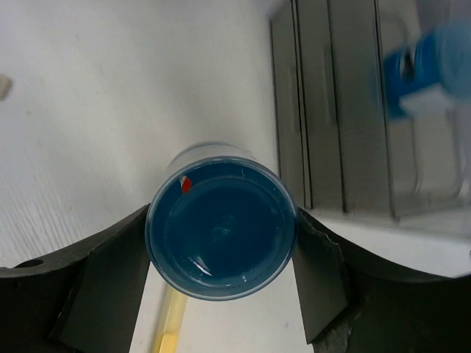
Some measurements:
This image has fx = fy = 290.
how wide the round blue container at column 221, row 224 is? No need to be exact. 64 mm.
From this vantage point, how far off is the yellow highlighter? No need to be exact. 300 mm.
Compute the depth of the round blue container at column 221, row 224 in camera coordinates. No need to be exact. 123 mm.
